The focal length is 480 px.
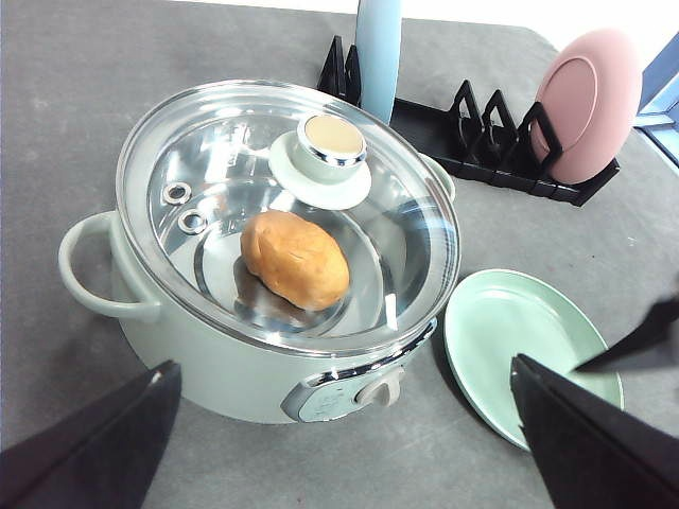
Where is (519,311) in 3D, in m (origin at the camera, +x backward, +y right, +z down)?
(-0.551, 0.189, 0.066)

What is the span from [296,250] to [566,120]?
18.61 inches

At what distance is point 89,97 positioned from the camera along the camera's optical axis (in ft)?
1.701

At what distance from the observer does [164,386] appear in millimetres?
112

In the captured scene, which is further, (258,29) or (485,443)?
(258,29)

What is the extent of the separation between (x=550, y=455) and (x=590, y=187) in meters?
0.673

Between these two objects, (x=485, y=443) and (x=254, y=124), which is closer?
(x=254, y=124)

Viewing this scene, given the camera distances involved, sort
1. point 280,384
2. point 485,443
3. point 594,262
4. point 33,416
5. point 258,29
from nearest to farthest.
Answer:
point 280,384 → point 33,416 → point 485,443 → point 594,262 → point 258,29

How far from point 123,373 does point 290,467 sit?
0.473 ft

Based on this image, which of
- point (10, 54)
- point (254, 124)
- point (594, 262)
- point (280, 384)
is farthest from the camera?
point (594, 262)

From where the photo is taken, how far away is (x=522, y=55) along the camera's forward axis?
3.202 feet

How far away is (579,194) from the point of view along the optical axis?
27.75 inches

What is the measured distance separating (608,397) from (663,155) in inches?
24.65

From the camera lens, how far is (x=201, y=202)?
398 millimetres

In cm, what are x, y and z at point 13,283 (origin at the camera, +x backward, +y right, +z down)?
(-37.9, -26.6, 2.4)

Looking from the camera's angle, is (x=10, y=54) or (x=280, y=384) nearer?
(x=280, y=384)

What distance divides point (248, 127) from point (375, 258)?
0.539ft

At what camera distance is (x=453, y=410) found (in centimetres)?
44.4

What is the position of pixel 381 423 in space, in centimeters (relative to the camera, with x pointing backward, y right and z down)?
(-41.2, 2.4, 14.5)

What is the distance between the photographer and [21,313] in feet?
1.206

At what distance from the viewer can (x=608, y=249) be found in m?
0.682

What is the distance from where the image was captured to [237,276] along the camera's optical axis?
1.335 ft

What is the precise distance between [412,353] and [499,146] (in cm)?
43.8
